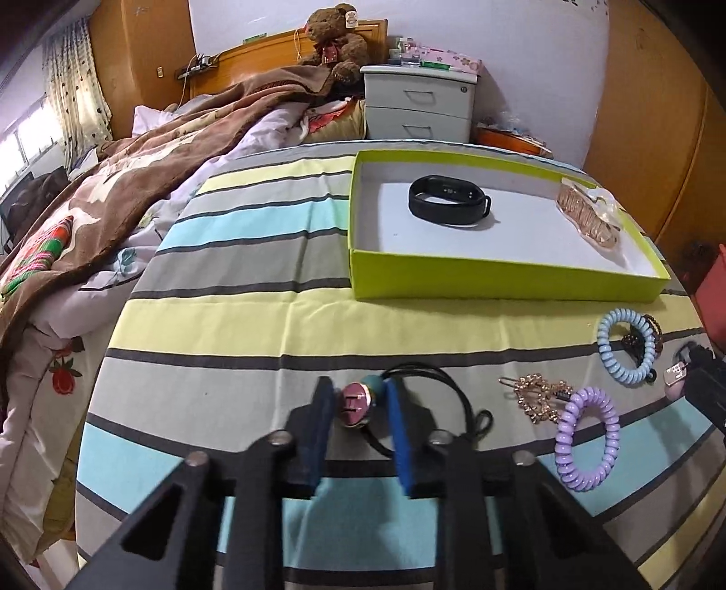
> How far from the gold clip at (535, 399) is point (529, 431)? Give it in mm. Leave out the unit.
18
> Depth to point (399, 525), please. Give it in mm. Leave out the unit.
89
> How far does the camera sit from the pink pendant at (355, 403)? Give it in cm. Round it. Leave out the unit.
11
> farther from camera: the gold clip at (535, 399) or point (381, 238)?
point (381, 238)
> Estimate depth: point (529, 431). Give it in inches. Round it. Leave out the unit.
4
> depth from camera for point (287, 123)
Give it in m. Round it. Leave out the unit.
0.63
